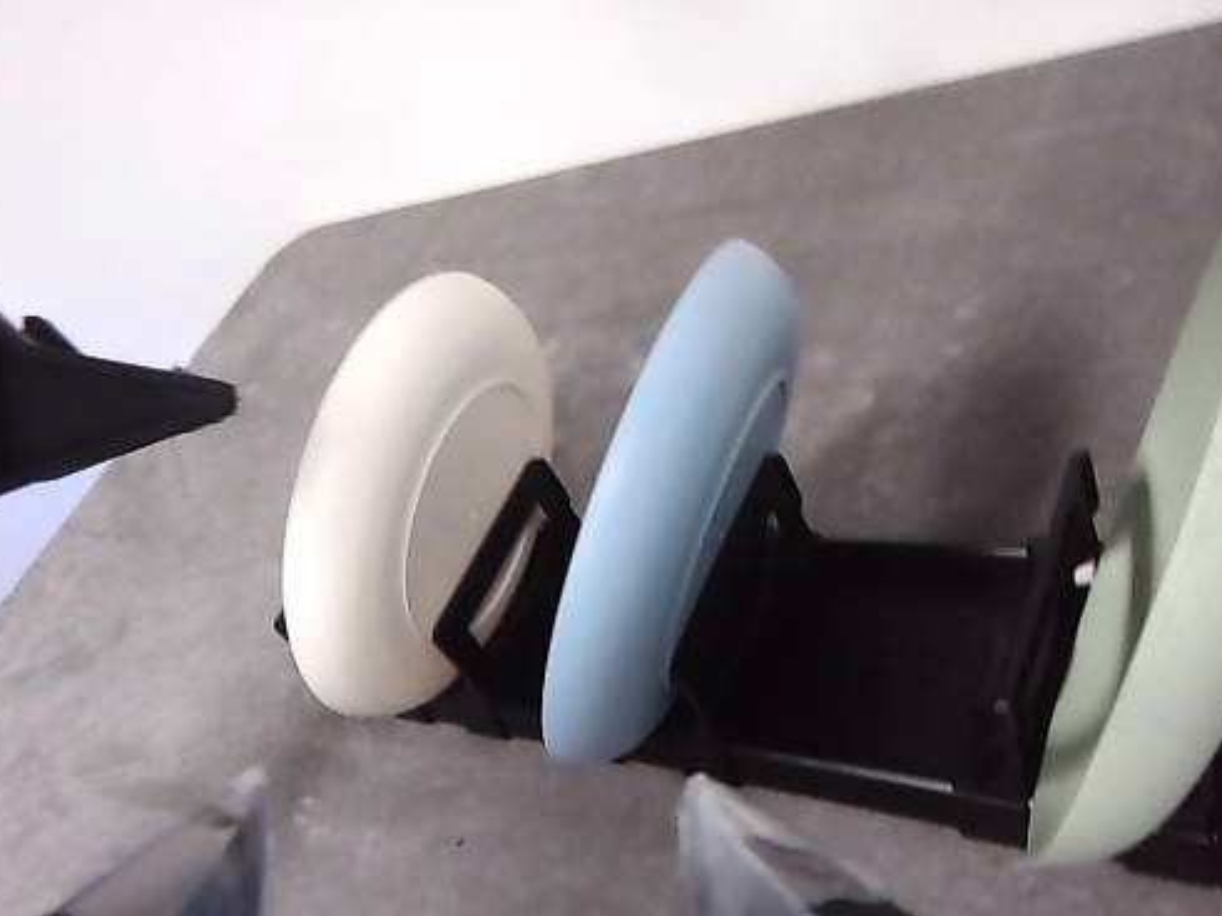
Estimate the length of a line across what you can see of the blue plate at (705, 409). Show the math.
Physical size ≈ 18.0 cm
Opposite edges: (564, 759), (770, 259)
Apparent size = √((770 - 564)² + (759 - 259)²) = 541 px
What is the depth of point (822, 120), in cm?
71.3
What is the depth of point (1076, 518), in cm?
37.7
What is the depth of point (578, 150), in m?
0.849
